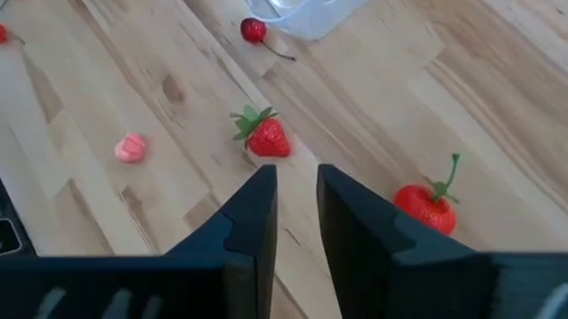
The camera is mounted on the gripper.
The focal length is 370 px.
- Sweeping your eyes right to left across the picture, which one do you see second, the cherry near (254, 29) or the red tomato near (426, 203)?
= the cherry
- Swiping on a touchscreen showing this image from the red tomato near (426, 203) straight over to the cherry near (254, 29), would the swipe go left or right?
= left
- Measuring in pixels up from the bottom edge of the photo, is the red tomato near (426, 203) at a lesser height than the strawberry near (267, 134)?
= yes
